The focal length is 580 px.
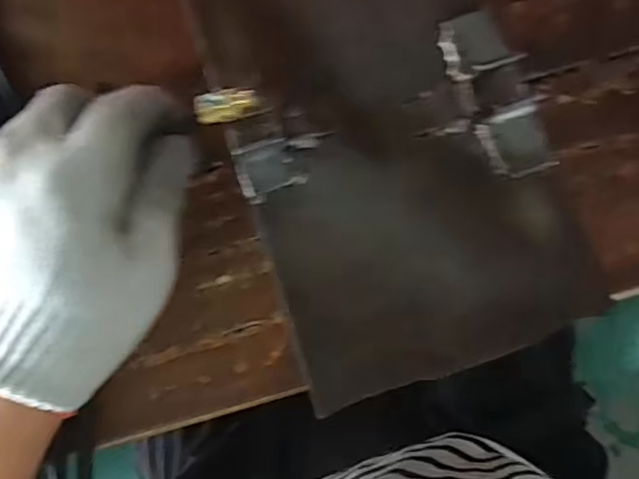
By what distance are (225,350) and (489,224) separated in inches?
6.79

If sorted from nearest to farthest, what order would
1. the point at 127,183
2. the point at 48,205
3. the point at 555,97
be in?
the point at 48,205 → the point at 127,183 → the point at 555,97

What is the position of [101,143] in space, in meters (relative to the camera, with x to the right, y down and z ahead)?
(-0.090, -0.039, 0.234)

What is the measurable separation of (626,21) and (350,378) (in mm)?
281

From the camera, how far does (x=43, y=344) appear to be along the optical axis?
0.708 feet

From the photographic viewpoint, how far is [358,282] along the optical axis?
1.108 ft

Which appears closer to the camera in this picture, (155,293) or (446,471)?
(155,293)

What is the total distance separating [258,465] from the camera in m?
0.48

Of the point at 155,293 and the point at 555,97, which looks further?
the point at 555,97

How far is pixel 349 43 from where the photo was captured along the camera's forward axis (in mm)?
352

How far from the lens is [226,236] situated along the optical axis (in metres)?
0.35

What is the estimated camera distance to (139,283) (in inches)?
9.52

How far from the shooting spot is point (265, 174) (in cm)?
33.7

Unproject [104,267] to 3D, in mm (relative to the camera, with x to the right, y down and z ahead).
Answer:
(-86, 11, 226)

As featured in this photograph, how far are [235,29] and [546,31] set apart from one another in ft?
0.64

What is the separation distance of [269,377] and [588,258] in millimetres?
196

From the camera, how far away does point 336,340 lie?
1.086 feet

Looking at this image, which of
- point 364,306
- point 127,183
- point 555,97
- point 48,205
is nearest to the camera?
point 48,205

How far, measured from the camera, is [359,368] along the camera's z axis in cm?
33.0

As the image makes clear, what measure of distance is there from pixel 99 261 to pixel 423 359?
19.2cm

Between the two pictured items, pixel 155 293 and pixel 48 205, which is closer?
pixel 48 205

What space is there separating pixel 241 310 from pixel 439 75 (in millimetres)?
184

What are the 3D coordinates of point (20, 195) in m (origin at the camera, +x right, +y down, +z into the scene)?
(-0.114, -0.017, 0.216)
